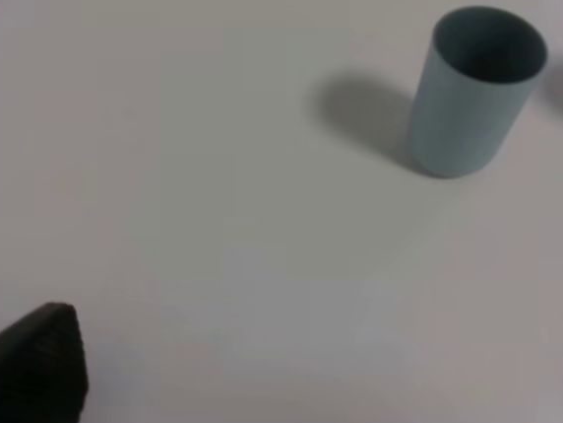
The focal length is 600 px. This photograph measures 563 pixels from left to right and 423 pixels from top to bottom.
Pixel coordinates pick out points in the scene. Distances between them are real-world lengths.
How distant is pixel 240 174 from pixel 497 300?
16.9 centimetres

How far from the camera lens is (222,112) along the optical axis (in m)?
0.410

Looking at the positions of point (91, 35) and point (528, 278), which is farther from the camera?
point (91, 35)

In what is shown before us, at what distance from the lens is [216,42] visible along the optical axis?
452 mm

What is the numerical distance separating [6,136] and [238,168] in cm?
15.2

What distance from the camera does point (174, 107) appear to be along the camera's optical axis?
41.2 centimetres

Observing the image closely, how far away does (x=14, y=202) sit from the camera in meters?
0.359

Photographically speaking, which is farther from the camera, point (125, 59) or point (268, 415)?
point (125, 59)

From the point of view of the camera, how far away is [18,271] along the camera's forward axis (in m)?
0.330

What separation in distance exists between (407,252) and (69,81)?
26.1 centimetres

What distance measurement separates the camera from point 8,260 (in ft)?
1.096

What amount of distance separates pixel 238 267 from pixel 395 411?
112 mm

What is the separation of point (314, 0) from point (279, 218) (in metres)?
0.218

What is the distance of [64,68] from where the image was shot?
430mm

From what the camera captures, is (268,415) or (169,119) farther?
(169,119)

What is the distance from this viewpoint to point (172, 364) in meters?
0.300

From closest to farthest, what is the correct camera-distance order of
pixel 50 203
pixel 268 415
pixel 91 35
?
pixel 268 415 < pixel 50 203 < pixel 91 35

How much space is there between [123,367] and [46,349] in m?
0.205

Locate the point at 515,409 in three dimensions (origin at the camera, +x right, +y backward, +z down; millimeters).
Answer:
(113, -294, 96)

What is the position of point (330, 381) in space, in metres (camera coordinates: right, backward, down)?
(0.024, -0.298, 0.083)

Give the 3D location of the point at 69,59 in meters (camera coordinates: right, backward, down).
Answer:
(-0.154, -0.436, -0.110)

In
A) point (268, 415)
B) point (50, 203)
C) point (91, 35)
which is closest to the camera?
point (268, 415)

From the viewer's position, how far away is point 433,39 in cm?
33.1
